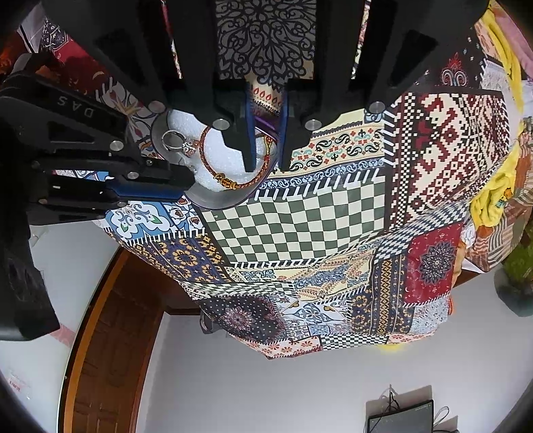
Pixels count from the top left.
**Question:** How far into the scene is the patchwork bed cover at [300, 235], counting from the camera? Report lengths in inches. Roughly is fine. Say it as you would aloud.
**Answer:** Nine inches.

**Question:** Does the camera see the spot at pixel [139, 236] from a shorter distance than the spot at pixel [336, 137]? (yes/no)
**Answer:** No.

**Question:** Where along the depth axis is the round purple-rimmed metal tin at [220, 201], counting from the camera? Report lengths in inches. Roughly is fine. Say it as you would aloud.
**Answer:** Seven inches.

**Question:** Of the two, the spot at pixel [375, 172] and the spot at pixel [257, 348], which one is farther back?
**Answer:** The spot at pixel [257, 348].

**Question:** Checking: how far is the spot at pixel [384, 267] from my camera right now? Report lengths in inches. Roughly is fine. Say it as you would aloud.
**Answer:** Sixteen inches.

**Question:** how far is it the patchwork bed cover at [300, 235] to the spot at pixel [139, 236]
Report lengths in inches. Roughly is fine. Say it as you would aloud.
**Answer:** Nine inches.

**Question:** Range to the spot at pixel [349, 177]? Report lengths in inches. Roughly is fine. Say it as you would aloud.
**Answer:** Seven inches.

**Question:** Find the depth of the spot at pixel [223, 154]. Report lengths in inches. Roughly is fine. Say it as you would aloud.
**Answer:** Six inches.

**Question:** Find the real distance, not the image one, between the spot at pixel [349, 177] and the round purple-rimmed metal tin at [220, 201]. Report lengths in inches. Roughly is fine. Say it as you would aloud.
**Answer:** Five inches.

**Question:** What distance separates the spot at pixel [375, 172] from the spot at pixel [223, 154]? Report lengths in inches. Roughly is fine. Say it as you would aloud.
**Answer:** Five inches.

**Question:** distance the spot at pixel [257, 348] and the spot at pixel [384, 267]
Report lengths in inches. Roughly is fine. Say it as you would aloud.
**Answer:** Twenty-one inches.

